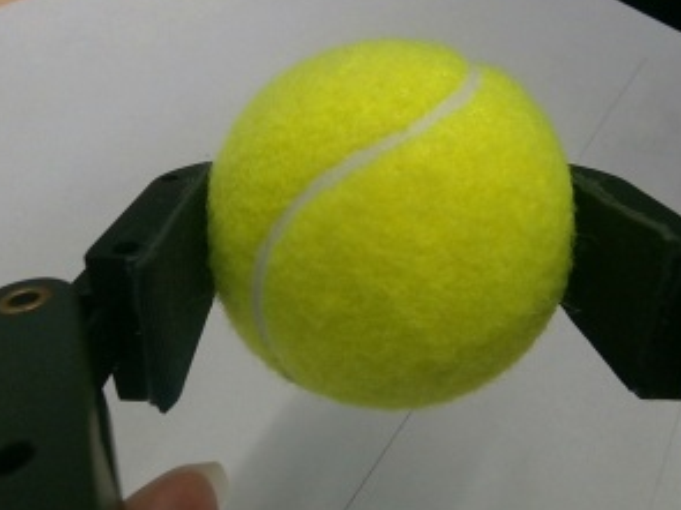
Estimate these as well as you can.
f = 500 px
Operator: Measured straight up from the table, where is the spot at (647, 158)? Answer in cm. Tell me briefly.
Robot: Relative to the table, the height of the spot at (647, 158) is 0.0 centimeters.
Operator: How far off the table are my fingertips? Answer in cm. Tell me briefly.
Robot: To bring its tips level with the table, the hand must descend 10.4 centimeters.
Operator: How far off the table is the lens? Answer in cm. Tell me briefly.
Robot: The camera is 18.9 centimeters above the table.
